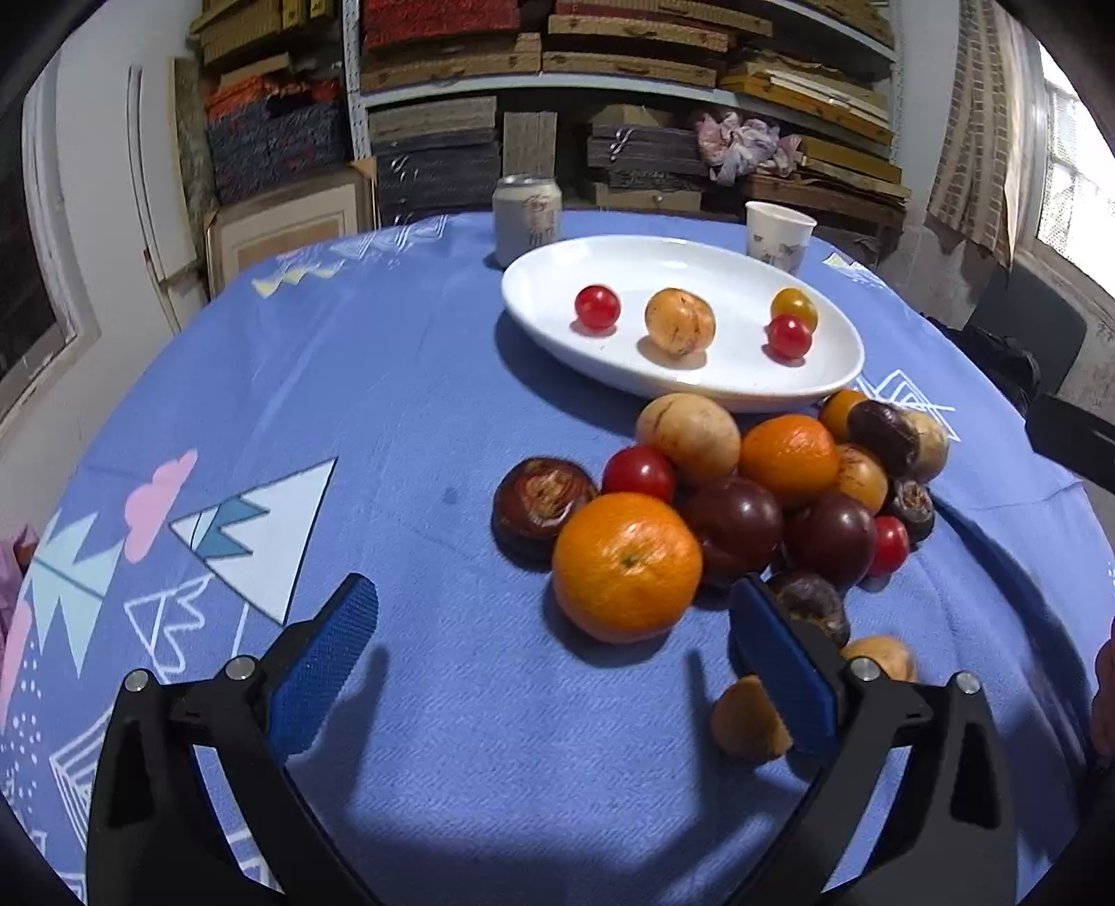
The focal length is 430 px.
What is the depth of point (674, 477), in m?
0.157
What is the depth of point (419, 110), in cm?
91.9
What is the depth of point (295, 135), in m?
0.903
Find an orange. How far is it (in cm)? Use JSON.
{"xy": [625, 555], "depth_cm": 11.7}
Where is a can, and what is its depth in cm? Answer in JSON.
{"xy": [524, 203], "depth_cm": 33.0}
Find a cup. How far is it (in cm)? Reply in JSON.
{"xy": [780, 231], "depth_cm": 31.1}
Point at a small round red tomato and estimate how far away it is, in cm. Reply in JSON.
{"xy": [640, 470], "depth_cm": 15.5}
